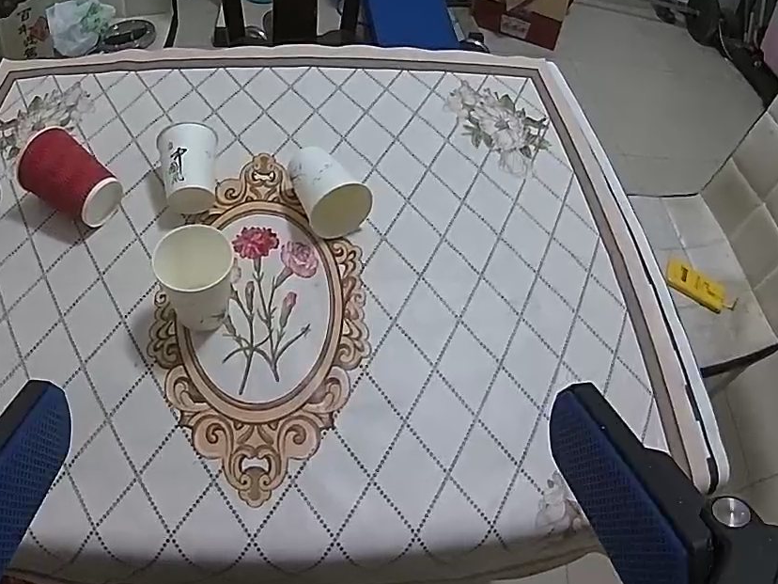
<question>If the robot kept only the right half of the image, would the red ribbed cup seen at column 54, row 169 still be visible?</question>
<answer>no</answer>
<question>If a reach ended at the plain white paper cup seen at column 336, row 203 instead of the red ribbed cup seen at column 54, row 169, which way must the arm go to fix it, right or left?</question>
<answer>left</answer>
